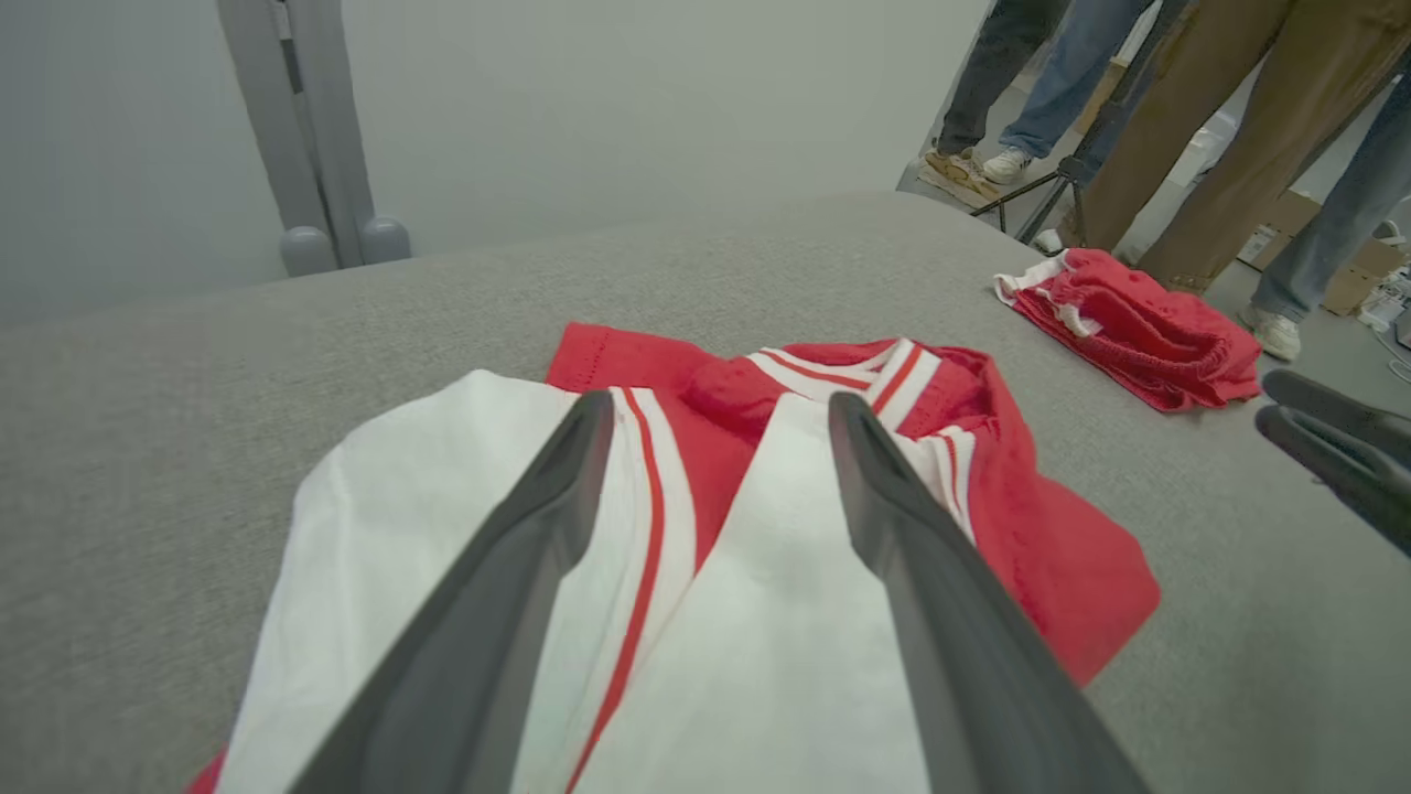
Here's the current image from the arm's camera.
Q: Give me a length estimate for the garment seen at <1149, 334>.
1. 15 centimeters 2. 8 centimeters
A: 1
